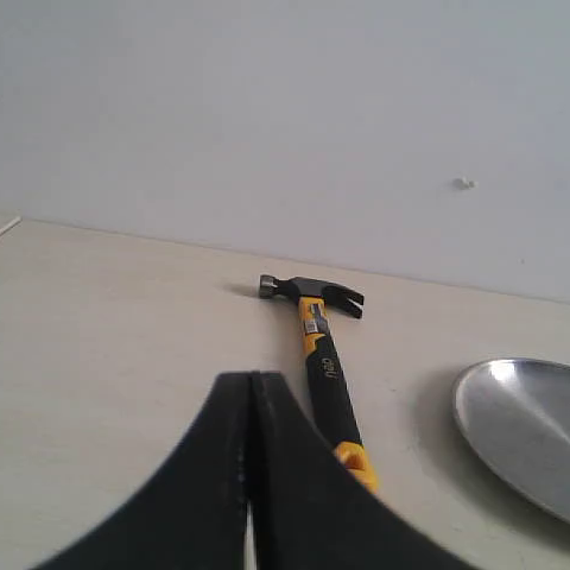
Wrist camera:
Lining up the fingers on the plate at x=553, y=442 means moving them 232mm to the right and 218mm down.
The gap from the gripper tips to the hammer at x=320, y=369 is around 354mm.
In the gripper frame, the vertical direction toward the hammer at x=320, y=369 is down.
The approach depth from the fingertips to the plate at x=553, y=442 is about 273mm.
